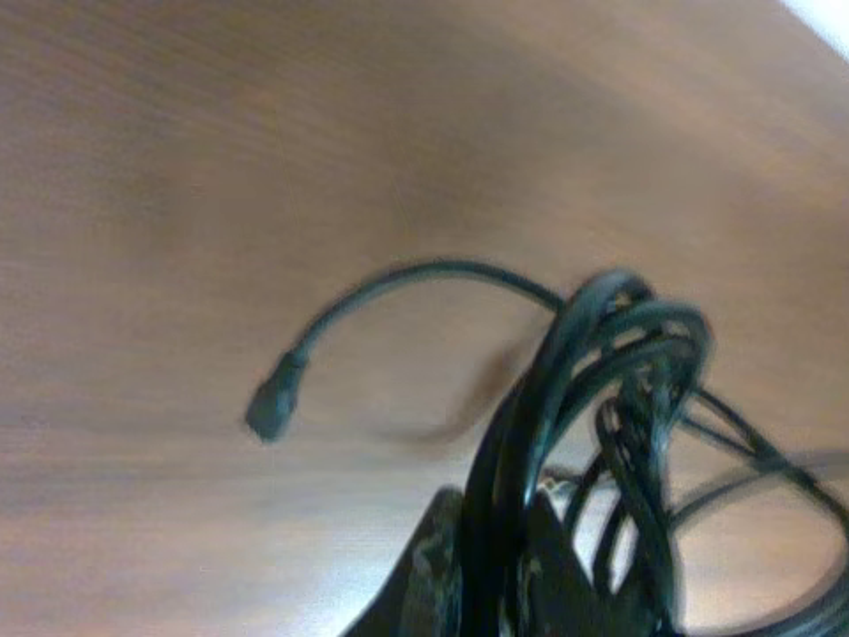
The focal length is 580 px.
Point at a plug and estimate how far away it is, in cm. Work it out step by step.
Pixel: (273, 406)
Opposite edges: (257, 435), (297, 355)
Size in pixels = sqrt((297 - 257)**2 + (435 - 355)**2) = 89 px
Actual size ~ 4.2 cm
Depth = focal length * actual size / size in pixels = 580 * 4.2 / 89 = 27.4 cm
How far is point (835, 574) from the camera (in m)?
0.576
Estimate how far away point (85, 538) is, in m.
0.245
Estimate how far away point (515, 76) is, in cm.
33.0
